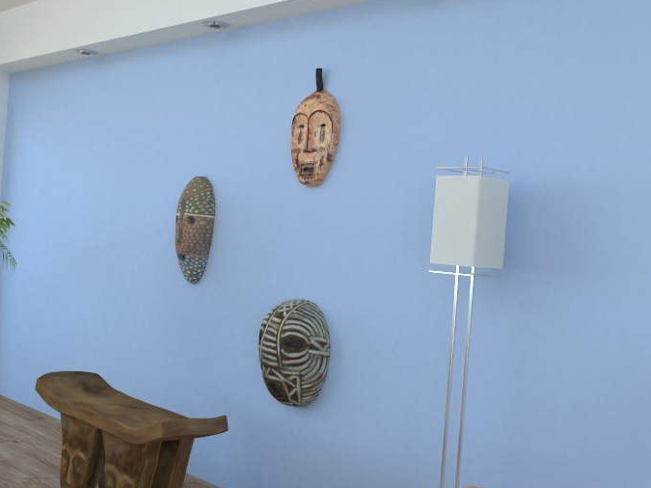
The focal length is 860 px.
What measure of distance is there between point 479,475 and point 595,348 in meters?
0.64

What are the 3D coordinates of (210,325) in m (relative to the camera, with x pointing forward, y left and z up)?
(4.15, 0.56, -0.40)

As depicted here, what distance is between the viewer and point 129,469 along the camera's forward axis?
10.8 ft

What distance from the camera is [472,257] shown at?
2847 millimetres

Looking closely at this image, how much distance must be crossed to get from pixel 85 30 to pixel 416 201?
244 cm

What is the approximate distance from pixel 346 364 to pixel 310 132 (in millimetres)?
991

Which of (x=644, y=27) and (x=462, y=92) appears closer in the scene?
(x=644, y=27)

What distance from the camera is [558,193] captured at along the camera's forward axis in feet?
9.60

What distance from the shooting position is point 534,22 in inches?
119

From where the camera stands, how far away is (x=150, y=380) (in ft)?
14.6

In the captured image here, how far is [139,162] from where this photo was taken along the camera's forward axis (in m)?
4.64

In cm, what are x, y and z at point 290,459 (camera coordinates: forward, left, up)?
(372, 15, -94)

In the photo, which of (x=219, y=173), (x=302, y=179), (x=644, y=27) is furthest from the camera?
(x=219, y=173)

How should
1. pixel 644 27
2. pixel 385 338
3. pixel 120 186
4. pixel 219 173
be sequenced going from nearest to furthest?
1. pixel 644 27
2. pixel 385 338
3. pixel 219 173
4. pixel 120 186

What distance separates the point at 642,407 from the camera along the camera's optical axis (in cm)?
270

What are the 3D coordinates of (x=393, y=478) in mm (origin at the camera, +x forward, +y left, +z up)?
(3339, -258, -906)

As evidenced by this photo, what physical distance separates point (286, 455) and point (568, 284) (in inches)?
59.5

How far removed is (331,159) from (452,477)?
1.37 m

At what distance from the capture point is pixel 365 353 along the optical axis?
3467 mm

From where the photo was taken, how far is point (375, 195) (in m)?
3.47

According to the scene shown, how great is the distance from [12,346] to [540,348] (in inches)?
152

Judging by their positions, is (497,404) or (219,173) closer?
(497,404)
